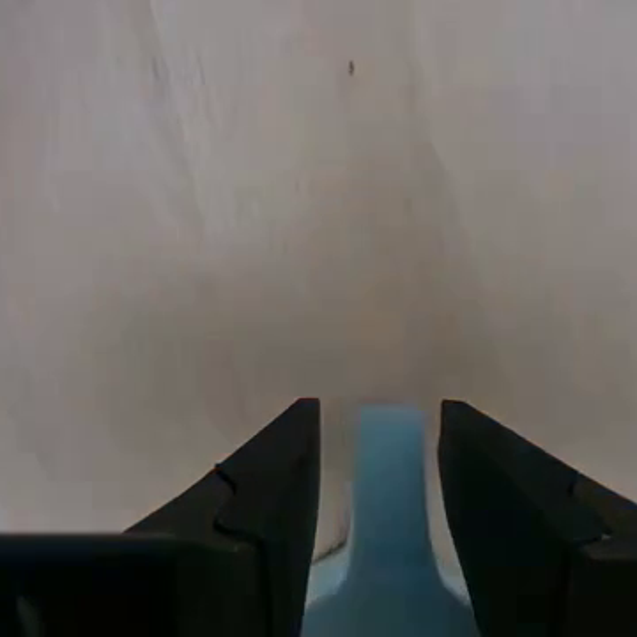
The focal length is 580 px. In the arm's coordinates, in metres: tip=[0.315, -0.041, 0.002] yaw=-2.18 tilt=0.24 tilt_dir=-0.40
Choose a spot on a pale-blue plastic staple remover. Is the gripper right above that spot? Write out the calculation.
Pale-blue plastic staple remover: at (384, 505)
Going straight down, the gripper lands at: (374, 408)
Offset right in the picture ~ 0.003 m
Offset up in the picture ~ -0.021 m
Picture right, in the arm's axes = (cos(yaw), sin(yaw)) = (cos(-2.18), sin(-2.18)) = (-0.572, -0.820)
Picture up, in the arm's axes = (-sin(yaw), cos(yaw)) = (0.820, -0.572)
Move = offset right * picture right + offset up * picture up = 0.003 * (-0.572, -0.820) + (-0.021) * (0.820, -0.572) = (-0.019, 0.010) m
Goal = tip + move = (0.315, -0.041) + (-0.019, 0.010) = (0.296, -0.031) m
Distance to move = sqrt((-0.019)**2 + 0.010**2) = 0.021 m
Lined up (within 0.02 m)? 0.021 >= 0.02, so no
